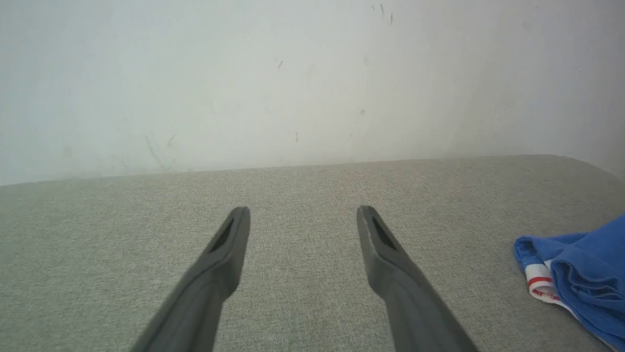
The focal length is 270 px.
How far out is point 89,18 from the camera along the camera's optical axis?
36.6 cm

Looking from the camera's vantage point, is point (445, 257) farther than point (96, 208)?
No

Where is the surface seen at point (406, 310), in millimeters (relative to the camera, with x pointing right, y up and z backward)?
(22, -31, -63)

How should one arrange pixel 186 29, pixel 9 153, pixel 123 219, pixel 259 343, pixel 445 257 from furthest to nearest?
pixel 9 153, pixel 186 29, pixel 123 219, pixel 445 257, pixel 259 343

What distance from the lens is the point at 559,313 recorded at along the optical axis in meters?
0.20

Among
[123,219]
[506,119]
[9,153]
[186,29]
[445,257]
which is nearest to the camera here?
[445,257]

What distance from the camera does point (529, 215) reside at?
0.30 meters

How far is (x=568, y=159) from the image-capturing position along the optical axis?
429 mm

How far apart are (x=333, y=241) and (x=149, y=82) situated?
393 millimetres

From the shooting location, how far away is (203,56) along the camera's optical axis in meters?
0.42

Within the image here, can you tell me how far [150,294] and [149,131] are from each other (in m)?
0.36

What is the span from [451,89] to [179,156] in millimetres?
539

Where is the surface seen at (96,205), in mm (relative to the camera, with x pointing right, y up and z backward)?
(-250, -34, -309)

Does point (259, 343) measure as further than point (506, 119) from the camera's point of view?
No

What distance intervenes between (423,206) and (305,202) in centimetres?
13.6

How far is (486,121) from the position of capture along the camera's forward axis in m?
0.58

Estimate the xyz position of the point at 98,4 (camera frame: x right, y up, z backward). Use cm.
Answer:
(-29.6, 23.6, -35.9)

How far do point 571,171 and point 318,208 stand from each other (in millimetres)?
394

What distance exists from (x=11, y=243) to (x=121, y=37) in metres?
0.30

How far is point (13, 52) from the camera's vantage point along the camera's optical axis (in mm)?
372

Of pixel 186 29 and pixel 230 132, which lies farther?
pixel 230 132

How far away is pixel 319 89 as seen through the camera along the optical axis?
48.1cm

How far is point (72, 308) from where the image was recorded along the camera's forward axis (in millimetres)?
192
